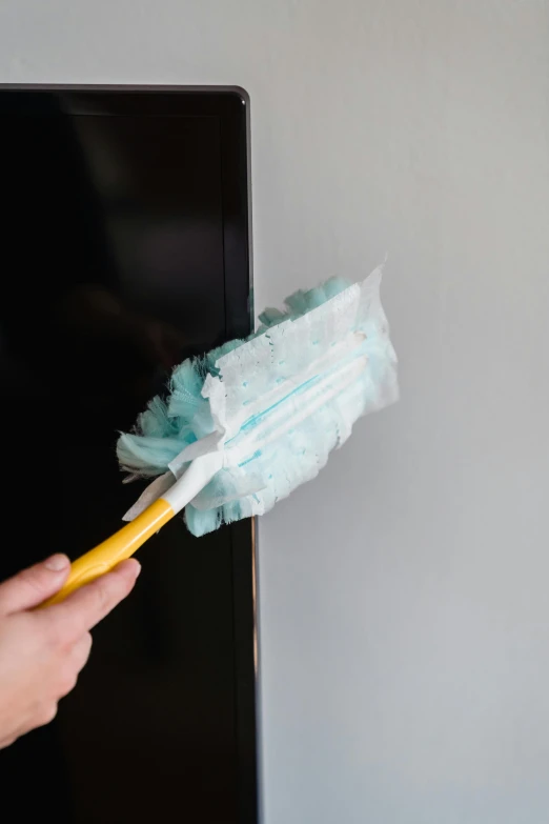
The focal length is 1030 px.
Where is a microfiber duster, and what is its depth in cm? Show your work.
Pixel: (255, 417)
Edges: (56, 597), (381, 309)
Span in the image = √((381 - 56)² + (597 - 309)²) = 434 px
Real span ≈ 29.4 cm
Depth = focal length × real span / span in the image = 1030 × 29.4 / 434 = 69.8 cm
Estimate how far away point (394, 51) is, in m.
0.811
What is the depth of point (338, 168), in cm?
82.2
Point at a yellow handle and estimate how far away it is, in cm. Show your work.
Pixel: (115, 548)
Edges: (42, 605), (169, 505)
Span in the image = √((169 - 42)² + (605 - 505)²) = 162 px
Real span ≈ 9.2 cm
Depth = focal length × real span / span in the image = 1030 × 9.2 / 162 = 58.5 cm
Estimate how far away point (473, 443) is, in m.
0.863
